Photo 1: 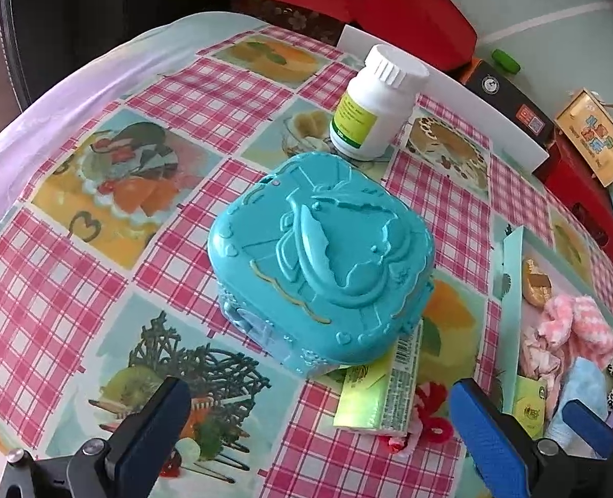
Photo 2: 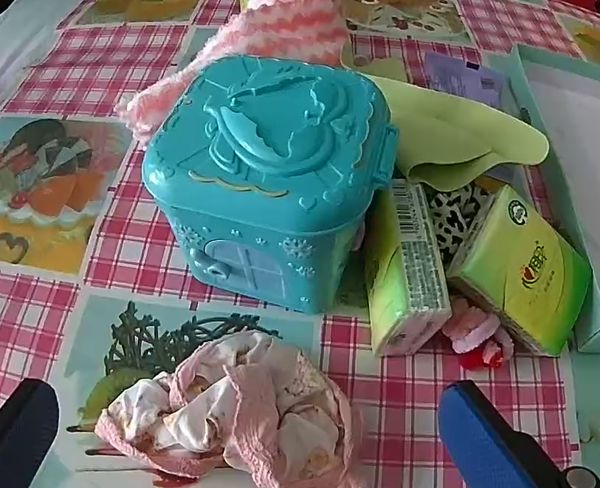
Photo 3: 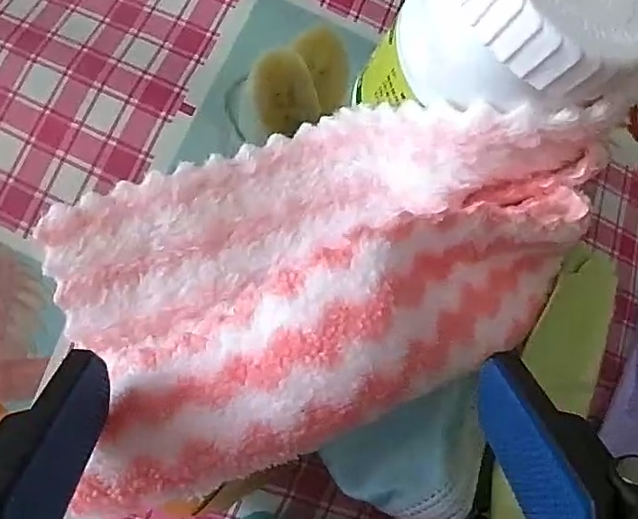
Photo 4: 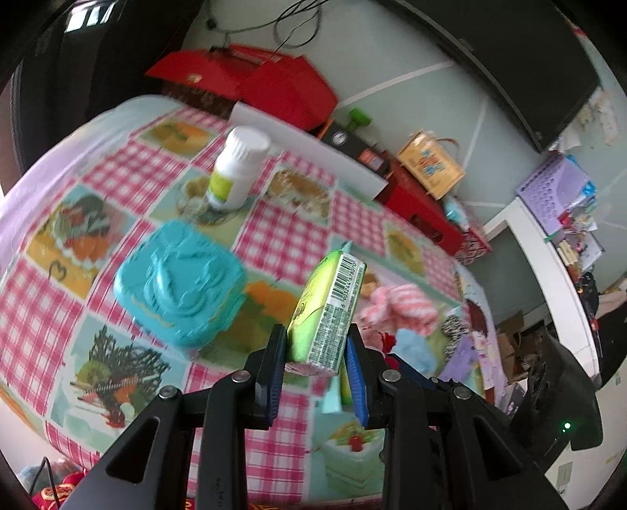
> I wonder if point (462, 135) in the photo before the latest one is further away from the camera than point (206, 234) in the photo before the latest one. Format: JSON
{"answer": false}
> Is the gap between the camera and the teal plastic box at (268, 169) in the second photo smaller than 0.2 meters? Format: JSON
{"answer": true}
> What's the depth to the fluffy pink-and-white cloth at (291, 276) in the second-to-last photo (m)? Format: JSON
{"answer_m": 0.118}
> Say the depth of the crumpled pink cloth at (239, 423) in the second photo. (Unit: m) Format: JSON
{"answer_m": 0.142}
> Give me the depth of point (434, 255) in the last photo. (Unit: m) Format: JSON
{"answer_m": 0.536}
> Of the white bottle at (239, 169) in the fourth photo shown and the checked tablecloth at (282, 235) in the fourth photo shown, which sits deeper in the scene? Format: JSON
{"answer": "checked tablecloth"}
